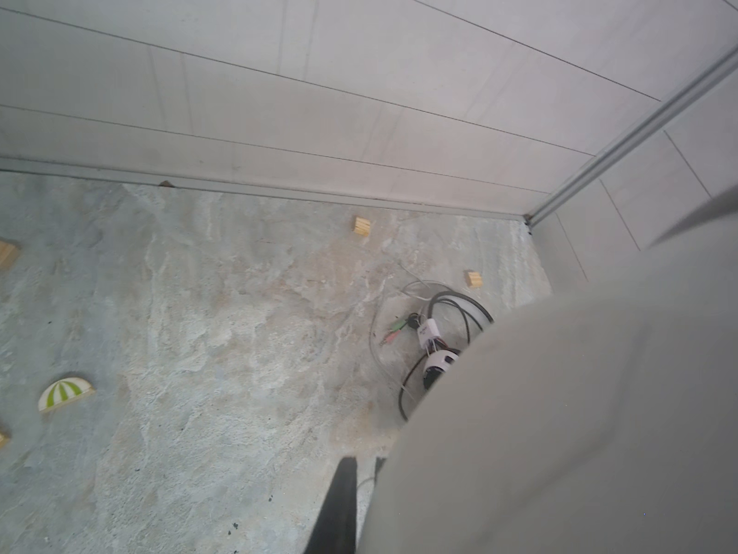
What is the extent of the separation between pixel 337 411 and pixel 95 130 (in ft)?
1.786

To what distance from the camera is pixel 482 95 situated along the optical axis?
0.561 meters

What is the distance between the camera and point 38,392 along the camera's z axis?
0.357 m

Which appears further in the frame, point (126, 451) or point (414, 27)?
point (414, 27)

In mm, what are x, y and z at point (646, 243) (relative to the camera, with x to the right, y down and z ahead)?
(596, -64, 681)

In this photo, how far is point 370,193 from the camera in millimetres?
710

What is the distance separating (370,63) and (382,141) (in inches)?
5.46

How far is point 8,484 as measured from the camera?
31.5cm

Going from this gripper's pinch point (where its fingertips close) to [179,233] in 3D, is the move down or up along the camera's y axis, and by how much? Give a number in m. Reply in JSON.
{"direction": "up", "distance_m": 0.121}

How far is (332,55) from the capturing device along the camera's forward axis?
0.458 meters

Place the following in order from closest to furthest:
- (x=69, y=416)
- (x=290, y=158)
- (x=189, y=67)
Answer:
1. (x=69, y=416)
2. (x=189, y=67)
3. (x=290, y=158)

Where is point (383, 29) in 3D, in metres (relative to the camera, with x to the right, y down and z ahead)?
(0.020, -0.315, 0.443)

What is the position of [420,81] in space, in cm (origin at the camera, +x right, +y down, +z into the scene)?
(8.2, -29.3, 51.7)

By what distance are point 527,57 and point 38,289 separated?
0.780 metres

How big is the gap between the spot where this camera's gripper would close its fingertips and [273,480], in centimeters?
39.3

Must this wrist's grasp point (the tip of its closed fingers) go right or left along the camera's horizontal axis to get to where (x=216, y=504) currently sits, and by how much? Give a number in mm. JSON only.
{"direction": "left", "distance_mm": 190}

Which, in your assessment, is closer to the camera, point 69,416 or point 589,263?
point 69,416

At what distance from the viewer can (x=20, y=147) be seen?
0.471 metres

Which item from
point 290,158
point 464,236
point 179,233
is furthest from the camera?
point 464,236

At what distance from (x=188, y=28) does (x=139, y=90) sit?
0.117 meters

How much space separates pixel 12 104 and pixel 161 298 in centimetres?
30.5

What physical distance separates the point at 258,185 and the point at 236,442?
432 mm

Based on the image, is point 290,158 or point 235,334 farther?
point 290,158

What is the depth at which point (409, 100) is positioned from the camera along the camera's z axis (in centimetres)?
54.3

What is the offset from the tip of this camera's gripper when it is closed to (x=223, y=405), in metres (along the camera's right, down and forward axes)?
(-0.201, 0.112, 0.331)

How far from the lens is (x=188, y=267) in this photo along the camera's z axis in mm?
487

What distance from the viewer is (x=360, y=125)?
0.566m
